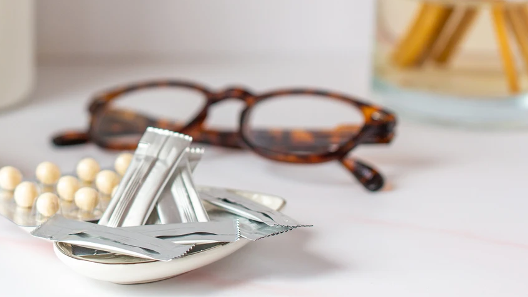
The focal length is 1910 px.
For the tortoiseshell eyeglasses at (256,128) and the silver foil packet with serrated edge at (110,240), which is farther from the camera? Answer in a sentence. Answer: Comparing how far the tortoiseshell eyeglasses at (256,128) and the silver foil packet with serrated edge at (110,240) are from the camera, the farther is the tortoiseshell eyeglasses.
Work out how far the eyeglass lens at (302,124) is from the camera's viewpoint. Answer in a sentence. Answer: Along the camera's viewing axis, the eyeglass lens at (302,124) is 763 mm out.
